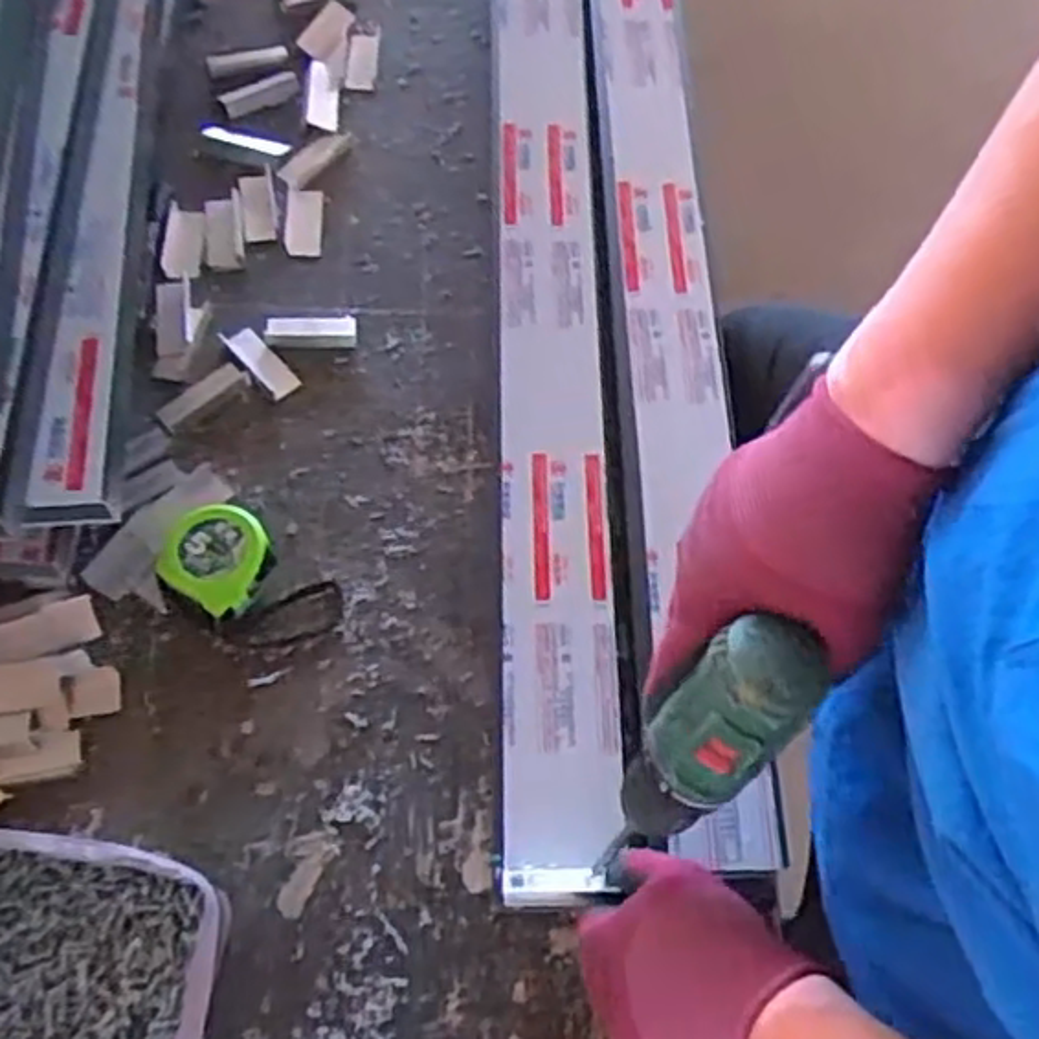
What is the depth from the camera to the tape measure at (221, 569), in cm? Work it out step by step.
Edge pixels: (249, 509), (187, 600)
Real size across the view ≈ 7.2 cm
Size in the image = √((249 − 187)² + (600 − 509)²) = 110 px
Focal length ≈ 1080 px
Distance from the camera = focal length × real size / size in the image = 1080 × 7.2 / 110 = 70.7 cm
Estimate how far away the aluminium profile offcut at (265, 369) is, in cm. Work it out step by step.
Edge pixels: (220, 334), (281, 400)
Real size across the view ≈ 6.7 cm
Size in the image = √((281 − 220)² + (400 − 334)²) = 90 px
Distance from the camera = focal length × real size / size in the image = 1080 × 6.7 / 90 = 80.4 cm
